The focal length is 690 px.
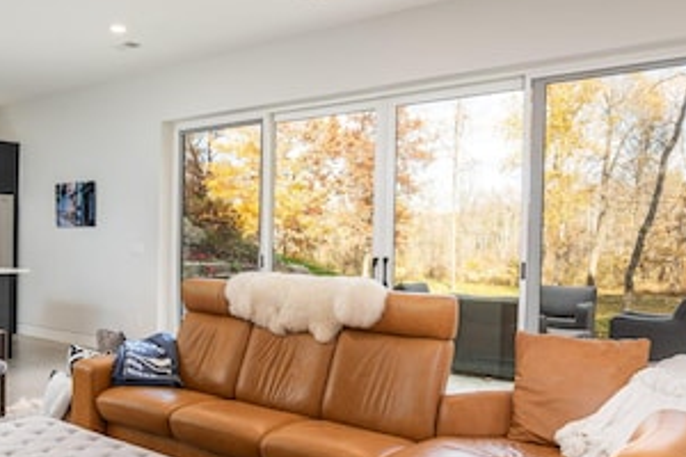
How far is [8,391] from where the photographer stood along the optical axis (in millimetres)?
5062

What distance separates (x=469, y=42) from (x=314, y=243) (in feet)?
6.54

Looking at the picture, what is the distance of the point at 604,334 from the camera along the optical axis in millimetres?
4638

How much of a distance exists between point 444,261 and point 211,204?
243 cm

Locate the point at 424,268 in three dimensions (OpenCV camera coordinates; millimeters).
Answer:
(571, 302, 5274)

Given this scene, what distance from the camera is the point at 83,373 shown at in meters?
3.56

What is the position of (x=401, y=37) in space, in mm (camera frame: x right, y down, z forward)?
(396, -1405, 5240)

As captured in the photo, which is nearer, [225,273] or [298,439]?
[298,439]

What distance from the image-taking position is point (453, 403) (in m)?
3.10

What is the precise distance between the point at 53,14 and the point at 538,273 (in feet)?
13.1

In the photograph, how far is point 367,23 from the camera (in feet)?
17.8

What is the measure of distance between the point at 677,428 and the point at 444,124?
377cm

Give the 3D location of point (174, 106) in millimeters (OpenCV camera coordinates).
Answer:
(-1653, -1190, 6551)

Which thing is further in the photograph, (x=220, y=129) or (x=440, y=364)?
(x=220, y=129)

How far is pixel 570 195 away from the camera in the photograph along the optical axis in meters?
4.74

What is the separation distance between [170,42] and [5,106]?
12.8 feet

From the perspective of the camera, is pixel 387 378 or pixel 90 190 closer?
pixel 387 378

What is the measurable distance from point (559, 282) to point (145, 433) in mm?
2847

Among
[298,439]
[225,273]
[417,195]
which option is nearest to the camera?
[298,439]

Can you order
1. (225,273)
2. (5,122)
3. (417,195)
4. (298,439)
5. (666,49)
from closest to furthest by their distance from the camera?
(298,439), (666,49), (417,195), (225,273), (5,122)

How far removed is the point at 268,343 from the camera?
12.1 feet

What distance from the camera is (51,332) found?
25.3 ft

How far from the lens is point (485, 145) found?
16.7ft
